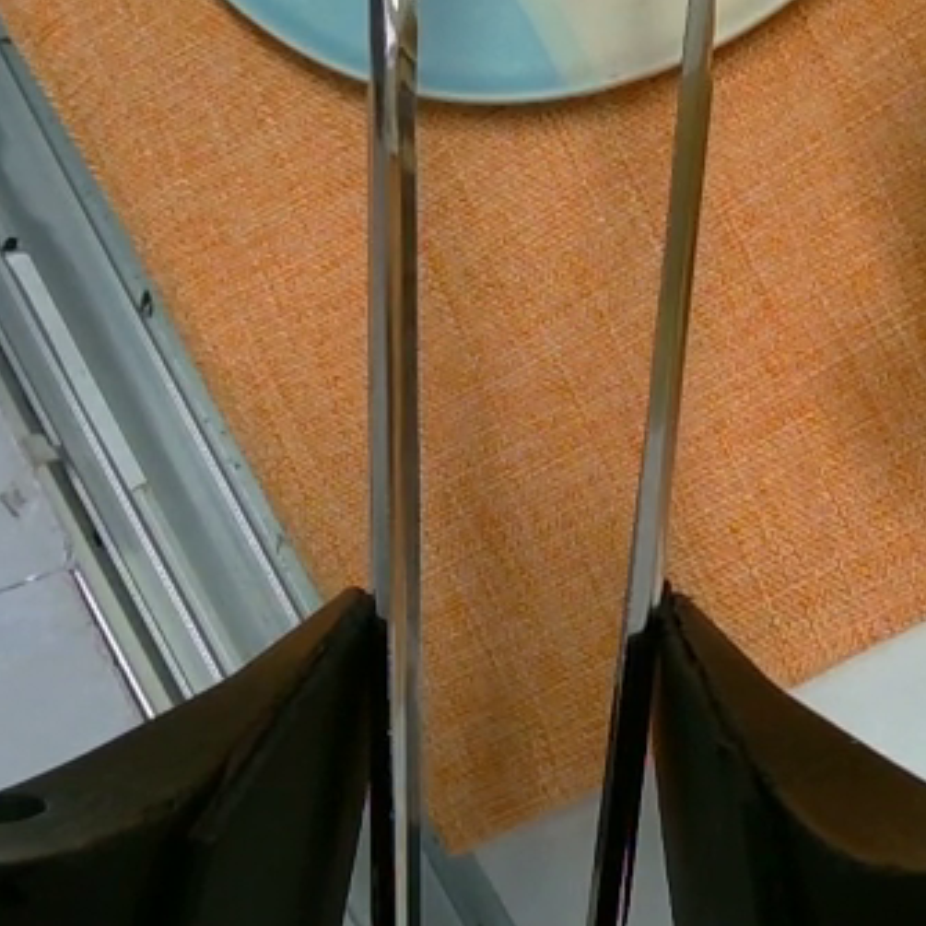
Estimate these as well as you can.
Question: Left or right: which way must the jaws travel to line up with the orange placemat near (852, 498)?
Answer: Right for the orange placemat near (852, 498).

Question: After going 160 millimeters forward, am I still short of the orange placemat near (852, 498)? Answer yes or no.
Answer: no

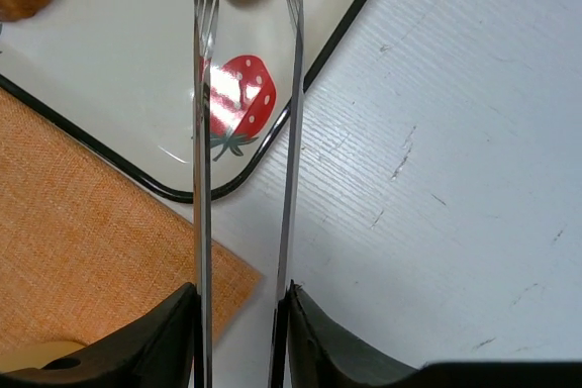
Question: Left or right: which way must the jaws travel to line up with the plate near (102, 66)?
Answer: Left for the plate near (102, 66).

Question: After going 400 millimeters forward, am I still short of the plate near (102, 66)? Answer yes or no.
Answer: no

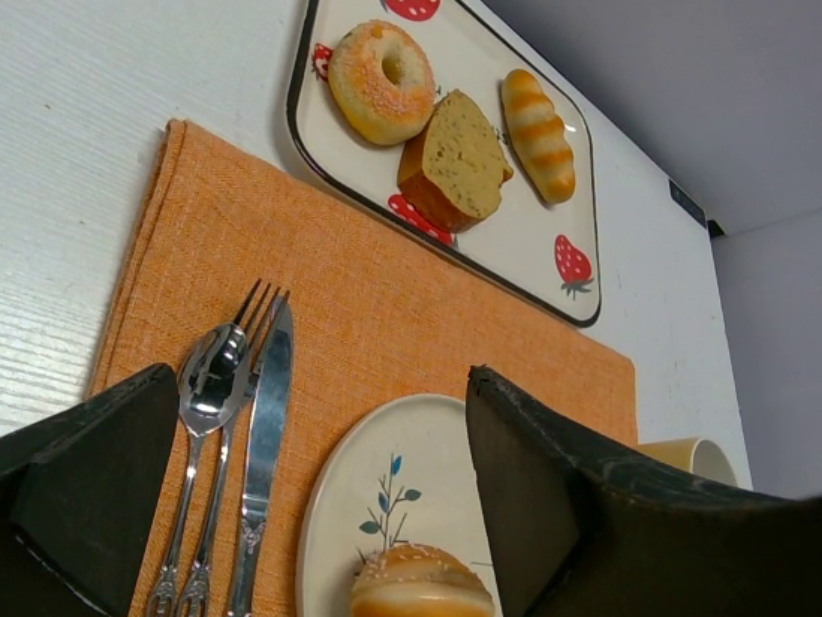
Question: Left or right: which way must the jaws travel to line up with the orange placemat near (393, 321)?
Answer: Right for the orange placemat near (393, 321).

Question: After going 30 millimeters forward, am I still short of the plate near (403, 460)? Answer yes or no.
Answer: yes

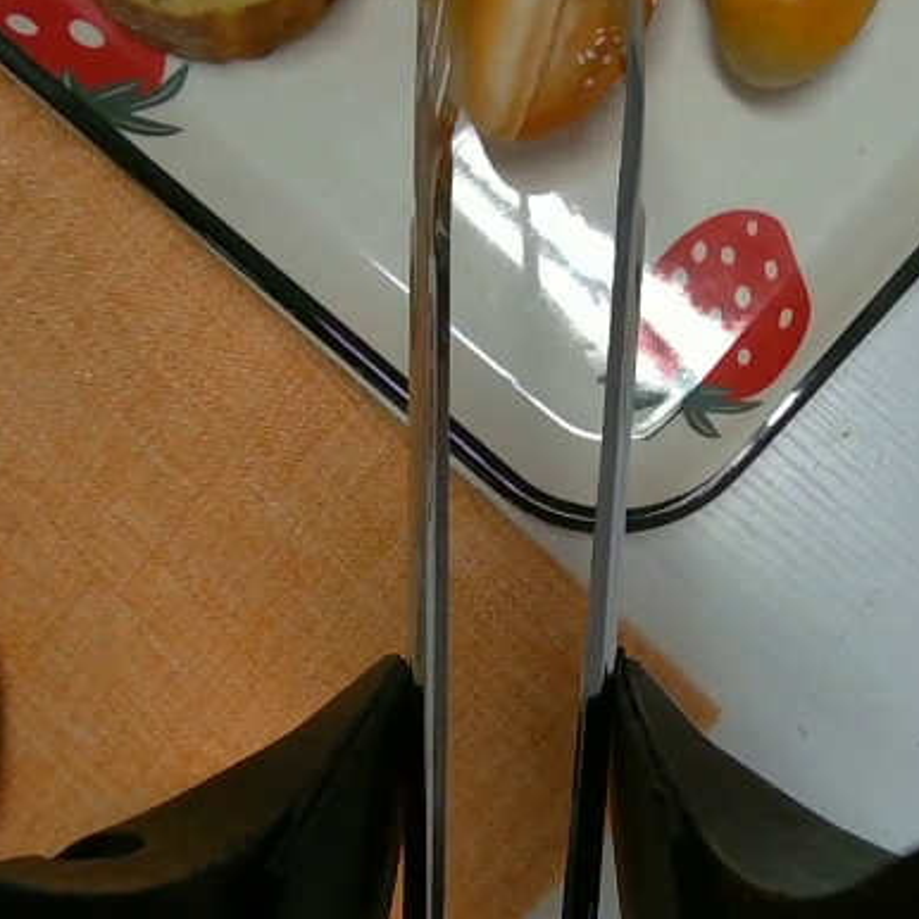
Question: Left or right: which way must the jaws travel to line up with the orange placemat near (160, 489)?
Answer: Left for the orange placemat near (160, 489).

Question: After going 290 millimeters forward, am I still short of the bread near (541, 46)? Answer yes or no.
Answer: no

